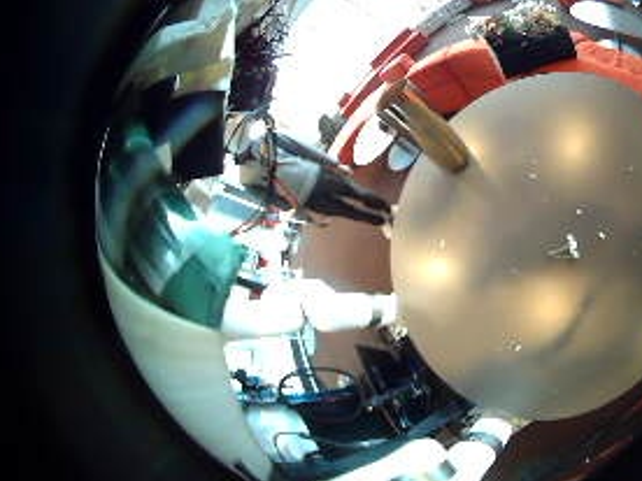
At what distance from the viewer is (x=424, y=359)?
0.36 m

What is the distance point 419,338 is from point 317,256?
3.19 meters

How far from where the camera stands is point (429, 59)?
75.7 cm

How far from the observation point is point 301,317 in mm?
454

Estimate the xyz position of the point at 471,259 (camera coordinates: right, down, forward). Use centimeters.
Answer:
(31.2, 5.7, 28.5)

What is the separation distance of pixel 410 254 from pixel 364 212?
3.701 ft

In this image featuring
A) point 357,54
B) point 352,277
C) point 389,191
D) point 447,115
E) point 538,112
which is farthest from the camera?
point 357,54

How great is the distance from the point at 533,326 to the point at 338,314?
16.89 inches

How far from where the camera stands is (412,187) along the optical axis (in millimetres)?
505

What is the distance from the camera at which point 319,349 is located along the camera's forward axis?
2.85 metres

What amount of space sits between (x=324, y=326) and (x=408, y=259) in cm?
29.2

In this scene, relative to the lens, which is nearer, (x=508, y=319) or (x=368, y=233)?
(x=508, y=319)

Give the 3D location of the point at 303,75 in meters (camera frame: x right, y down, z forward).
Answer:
(-0.942, -3.925, 3.456)

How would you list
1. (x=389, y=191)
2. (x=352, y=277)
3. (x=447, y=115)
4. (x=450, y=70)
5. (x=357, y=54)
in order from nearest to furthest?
1. (x=450, y=70)
2. (x=447, y=115)
3. (x=389, y=191)
4. (x=352, y=277)
5. (x=357, y=54)

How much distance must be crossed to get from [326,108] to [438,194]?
5.08 m

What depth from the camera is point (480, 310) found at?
24.8cm

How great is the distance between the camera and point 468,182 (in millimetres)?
308

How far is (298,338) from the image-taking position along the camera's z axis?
11.454ft

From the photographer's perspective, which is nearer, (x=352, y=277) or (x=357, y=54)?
(x=352, y=277)

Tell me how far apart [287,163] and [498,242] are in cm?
124.2

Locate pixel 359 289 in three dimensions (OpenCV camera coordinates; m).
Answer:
(0.416, 0.581, 2.067)

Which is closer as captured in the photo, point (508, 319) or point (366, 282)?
point (508, 319)

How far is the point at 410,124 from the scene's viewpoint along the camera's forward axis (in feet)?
0.91
